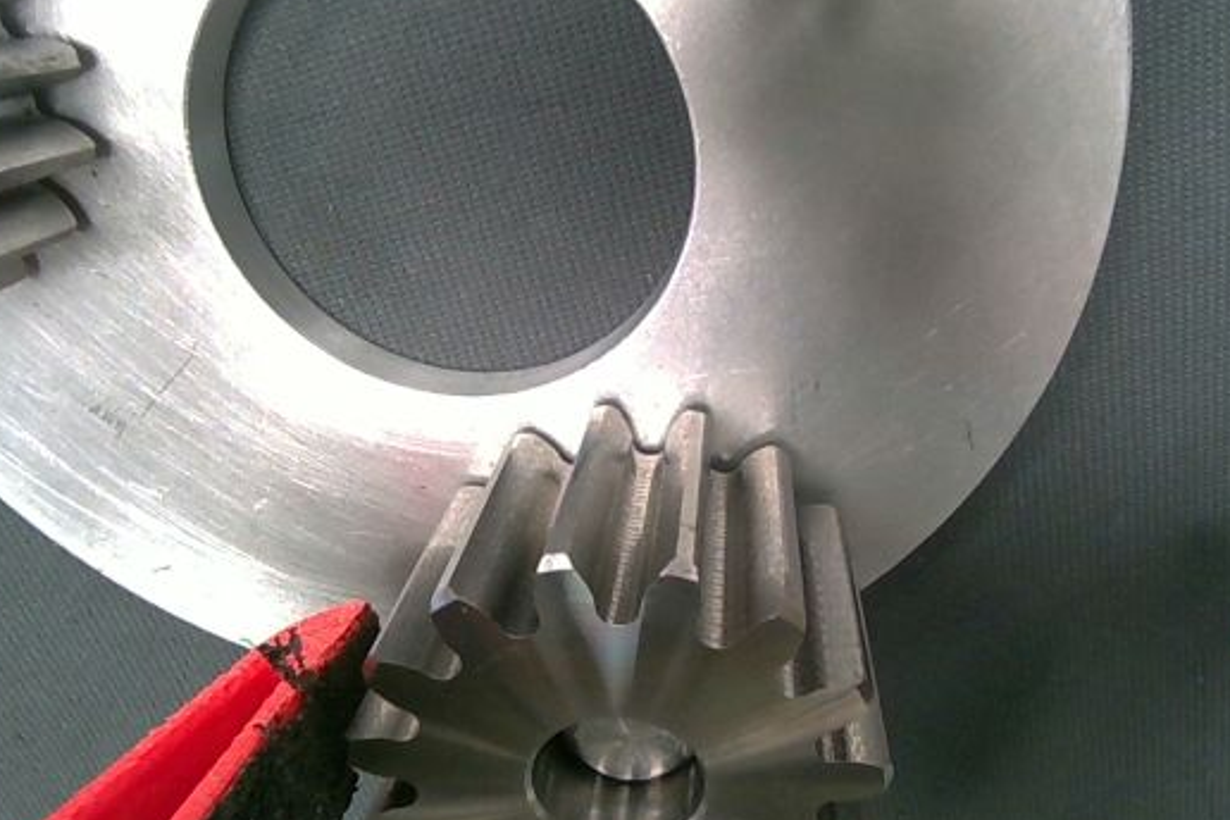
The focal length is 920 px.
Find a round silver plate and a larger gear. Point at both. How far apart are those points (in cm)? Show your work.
Round silver plate: at (909, 94), depth ≈ 8.8 cm
Larger gear: at (623, 713), depth ≈ 7.8 cm
Gap across the image ≈ 6.2 cm
Depth gap = 8.8 - 7.8 = 1.0 cm
Straight-line distance = √(gap across the image² + depth gap²) = √(6.2² + 1.0²) = 6.3 cm
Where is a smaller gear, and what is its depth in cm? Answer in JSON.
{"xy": [15, 144], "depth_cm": 8.2}
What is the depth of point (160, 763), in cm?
6.9
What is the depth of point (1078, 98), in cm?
8.9
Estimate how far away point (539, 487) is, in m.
0.095
